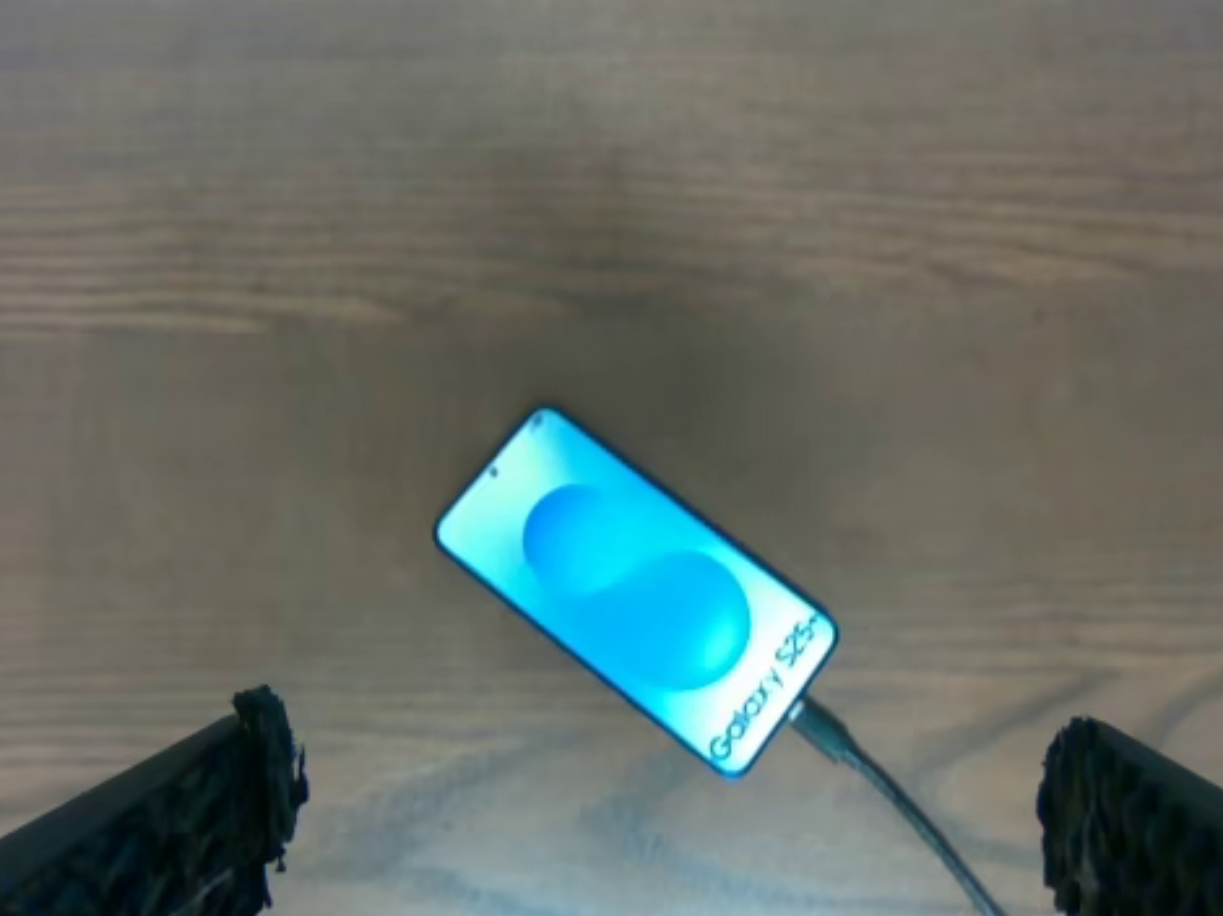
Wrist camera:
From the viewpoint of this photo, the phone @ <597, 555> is 13.4 inches away.
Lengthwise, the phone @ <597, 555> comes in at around 6.1 inches.
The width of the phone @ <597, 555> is 2.9 inches.
